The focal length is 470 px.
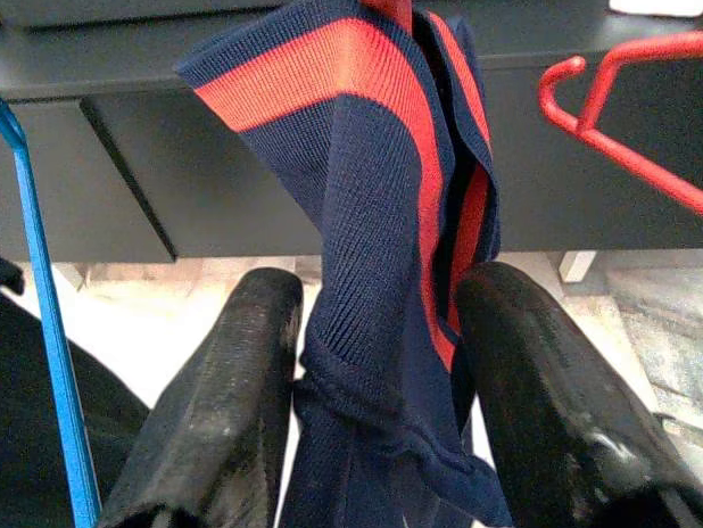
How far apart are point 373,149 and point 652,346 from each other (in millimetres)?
884

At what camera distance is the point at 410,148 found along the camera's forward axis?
0.088 metres

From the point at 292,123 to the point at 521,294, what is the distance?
2.30 inches

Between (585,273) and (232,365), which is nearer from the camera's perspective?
(232,365)

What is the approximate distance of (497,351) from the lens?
0.077 meters

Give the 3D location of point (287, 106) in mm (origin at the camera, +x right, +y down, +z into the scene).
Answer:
(-14, -33, 97)

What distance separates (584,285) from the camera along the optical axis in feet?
2.862

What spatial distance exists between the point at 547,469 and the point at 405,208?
0.047m

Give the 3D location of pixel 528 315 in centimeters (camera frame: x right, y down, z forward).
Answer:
(2.8, 0.8, 7.3)

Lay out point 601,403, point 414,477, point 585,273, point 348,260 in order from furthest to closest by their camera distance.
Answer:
point 585,273
point 414,477
point 348,260
point 601,403

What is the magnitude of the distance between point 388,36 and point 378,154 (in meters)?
0.023

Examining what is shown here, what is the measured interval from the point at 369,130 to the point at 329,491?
63 mm

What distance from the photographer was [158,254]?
2.460 feet

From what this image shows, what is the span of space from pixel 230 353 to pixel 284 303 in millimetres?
19

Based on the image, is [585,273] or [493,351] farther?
[585,273]

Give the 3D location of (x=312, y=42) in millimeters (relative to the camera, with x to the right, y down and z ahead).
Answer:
(-8, -43, 89)

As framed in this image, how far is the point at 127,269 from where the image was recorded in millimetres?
983

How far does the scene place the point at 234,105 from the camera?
101 mm

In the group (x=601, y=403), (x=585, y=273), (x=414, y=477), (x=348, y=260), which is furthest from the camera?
(x=585, y=273)

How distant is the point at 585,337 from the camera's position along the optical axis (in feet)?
0.230

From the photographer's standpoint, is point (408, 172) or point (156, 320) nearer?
point (408, 172)

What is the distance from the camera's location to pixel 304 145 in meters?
0.101

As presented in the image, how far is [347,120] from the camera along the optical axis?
0.283 ft
